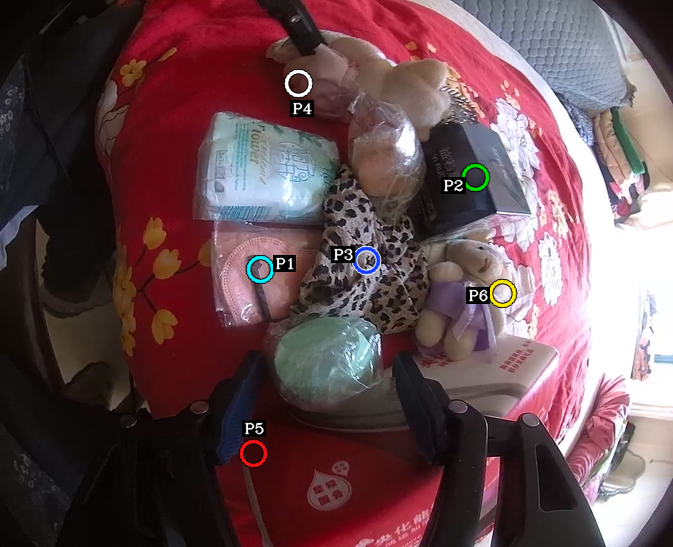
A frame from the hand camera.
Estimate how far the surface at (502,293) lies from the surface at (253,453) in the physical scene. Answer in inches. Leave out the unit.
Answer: 7.2
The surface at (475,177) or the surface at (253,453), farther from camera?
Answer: surface at (475,177)
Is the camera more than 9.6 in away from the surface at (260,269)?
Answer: No.
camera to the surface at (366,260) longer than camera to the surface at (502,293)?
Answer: No.
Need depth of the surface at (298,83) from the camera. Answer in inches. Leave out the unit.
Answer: 4.9
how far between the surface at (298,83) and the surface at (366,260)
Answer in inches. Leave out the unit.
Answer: 4.7
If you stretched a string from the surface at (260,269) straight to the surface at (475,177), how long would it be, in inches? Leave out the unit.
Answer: 5.0
